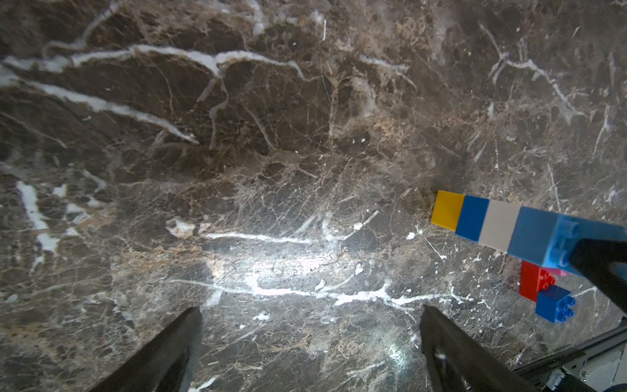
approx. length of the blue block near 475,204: 3.1 centimeters.
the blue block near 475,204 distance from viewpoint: 17.2 centimeters.
